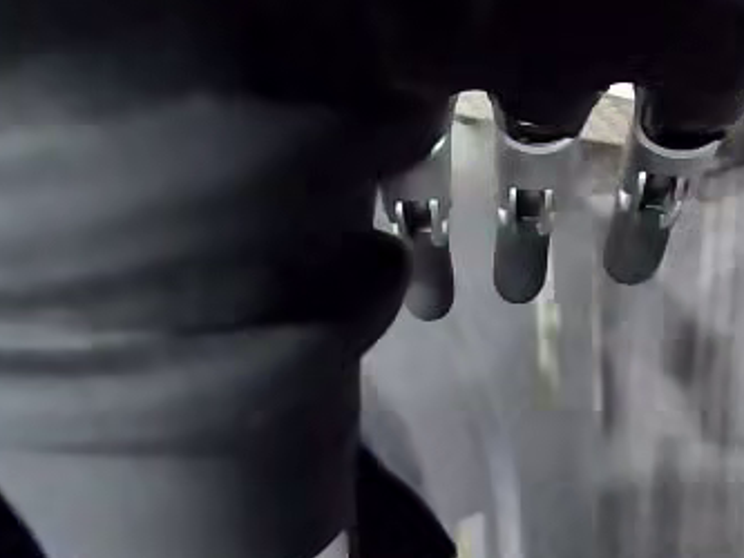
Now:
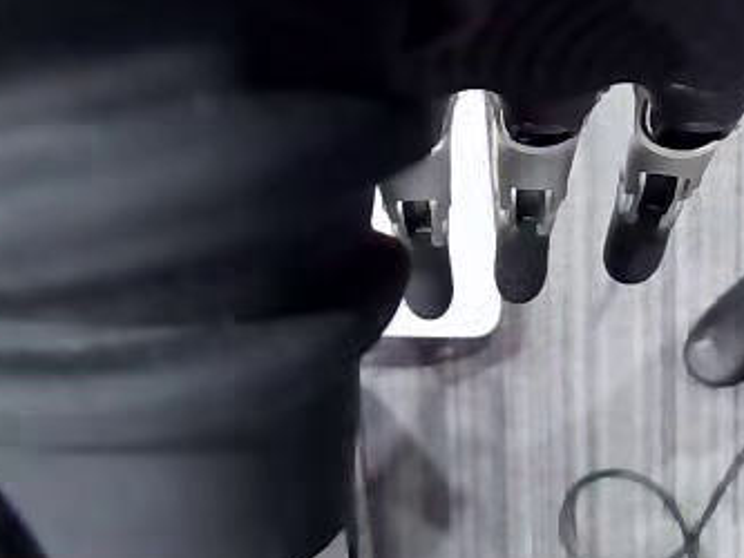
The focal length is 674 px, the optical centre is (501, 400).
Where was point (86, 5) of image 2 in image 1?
on the gripper
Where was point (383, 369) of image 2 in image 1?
hidden
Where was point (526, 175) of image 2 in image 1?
on the gripper
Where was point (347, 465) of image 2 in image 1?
on the gripper
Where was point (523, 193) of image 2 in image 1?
on the gripper
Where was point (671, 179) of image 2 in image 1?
on the gripper
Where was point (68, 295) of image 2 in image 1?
on the gripper
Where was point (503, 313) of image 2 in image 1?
out of view
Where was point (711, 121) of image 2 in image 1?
on the gripper
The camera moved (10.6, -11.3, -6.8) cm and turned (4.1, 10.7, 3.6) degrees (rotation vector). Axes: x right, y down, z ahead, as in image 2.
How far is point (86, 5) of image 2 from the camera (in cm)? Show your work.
In image 1: it moves with the camera, so can't triangulate
Depth ≈ 3.9 cm
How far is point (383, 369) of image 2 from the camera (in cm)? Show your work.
In image 1: hidden, so can't triangulate
Depth ≈ 68.0 cm
